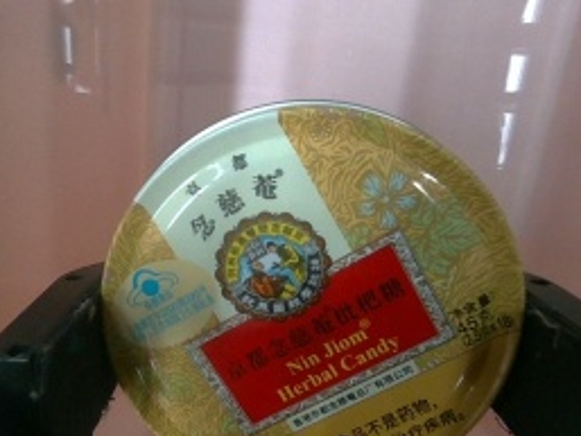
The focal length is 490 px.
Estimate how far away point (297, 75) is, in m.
0.18
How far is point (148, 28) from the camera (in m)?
0.18
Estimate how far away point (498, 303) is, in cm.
7.7
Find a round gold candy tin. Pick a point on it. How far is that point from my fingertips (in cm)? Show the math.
Where the fingertips would meet: at (286, 299), depth ≈ 11.2 cm
Round gold candy tin: at (313, 294), depth ≈ 7.7 cm
Forward = object depth - fingertip depth = 7.7 - 11.2 = -3.5 cm
Right of the fingertips ≈ 0.1 cm
Down from the fingertips ≈ -0.3 cm
Distance = sqrt(forward^2 + right^2 + down^2) = sqrt((-3.5)^2 + 0.1^2 + (-0.3)^2) = 3.5 cm
